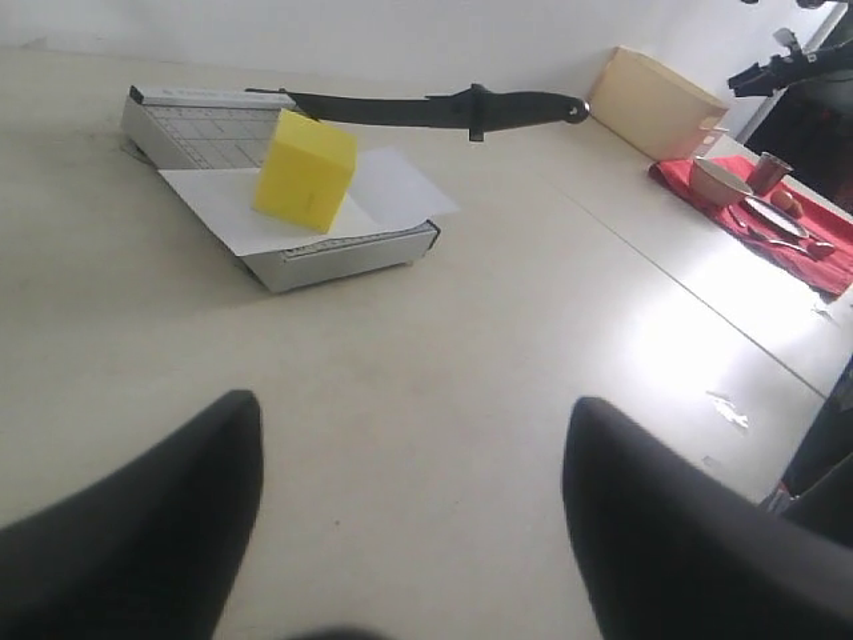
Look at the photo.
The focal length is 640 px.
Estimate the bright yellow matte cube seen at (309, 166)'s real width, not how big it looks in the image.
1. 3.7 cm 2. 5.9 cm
2

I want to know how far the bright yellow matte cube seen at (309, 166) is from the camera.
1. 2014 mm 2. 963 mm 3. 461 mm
3

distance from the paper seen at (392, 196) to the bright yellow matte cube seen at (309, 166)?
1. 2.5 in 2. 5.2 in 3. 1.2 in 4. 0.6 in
2

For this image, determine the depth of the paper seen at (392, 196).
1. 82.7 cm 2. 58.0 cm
2

